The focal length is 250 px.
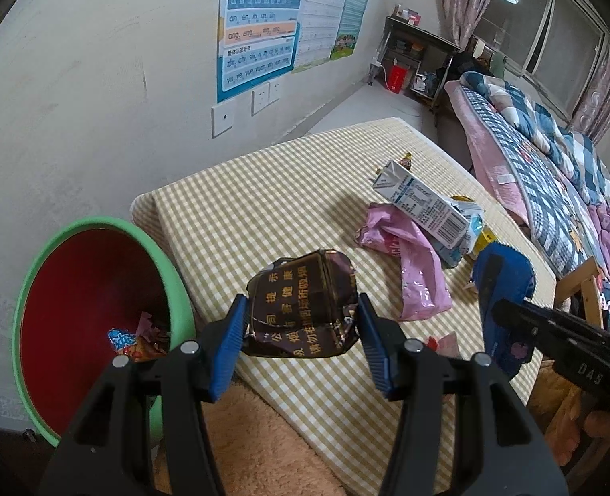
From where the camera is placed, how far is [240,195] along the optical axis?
280 millimetres

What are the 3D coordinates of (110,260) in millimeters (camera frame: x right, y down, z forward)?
(-235, 18, 230)

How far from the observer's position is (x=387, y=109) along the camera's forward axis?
1615mm

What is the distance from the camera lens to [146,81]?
295 mm

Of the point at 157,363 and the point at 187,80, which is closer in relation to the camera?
the point at 157,363

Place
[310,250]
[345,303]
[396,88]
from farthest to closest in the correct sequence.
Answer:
[396,88], [310,250], [345,303]

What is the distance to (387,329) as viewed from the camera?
0.088m

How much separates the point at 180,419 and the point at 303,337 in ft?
0.200

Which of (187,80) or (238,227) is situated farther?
(187,80)

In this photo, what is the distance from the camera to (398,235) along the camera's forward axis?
9.58 inches

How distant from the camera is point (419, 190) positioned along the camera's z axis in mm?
224

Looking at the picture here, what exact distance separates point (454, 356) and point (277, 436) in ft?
0.531

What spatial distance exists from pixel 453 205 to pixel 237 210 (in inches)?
10.81

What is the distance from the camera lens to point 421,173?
38.3 cm

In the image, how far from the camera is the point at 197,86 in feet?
1.360

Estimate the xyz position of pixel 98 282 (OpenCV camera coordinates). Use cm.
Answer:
(-27.6, 4.9, 24.3)

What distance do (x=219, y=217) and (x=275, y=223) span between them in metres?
0.062
